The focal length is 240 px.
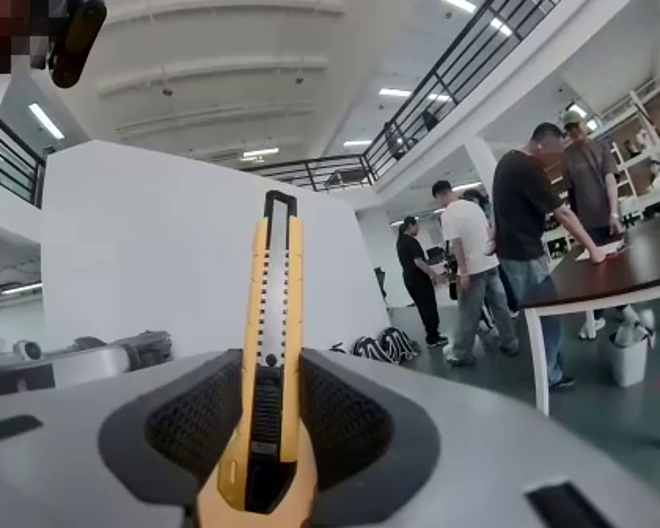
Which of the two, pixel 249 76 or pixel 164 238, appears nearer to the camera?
pixel 164 238

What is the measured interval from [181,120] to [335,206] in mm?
5644

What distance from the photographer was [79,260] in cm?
181.2

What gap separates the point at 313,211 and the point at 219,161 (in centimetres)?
612.9

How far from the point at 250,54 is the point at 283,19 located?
46.15 inches

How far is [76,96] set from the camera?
7.816ft

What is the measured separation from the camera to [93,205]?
6.387 ft

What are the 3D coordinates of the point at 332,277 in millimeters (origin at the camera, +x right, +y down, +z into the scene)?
(32, 163, 2935)

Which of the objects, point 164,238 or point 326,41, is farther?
point 326,41

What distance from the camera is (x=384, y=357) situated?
271.5 centimetres

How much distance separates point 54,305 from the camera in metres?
1.610

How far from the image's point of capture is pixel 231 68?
4.222m

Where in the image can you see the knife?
(275, 293)

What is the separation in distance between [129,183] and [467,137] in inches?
194.70

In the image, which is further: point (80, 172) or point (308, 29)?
point (308, 29)

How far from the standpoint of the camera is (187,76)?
13.041 feet

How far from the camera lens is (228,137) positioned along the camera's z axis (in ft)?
21.832

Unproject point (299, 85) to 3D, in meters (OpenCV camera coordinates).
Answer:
(-0.648, -5.096, 5.699)
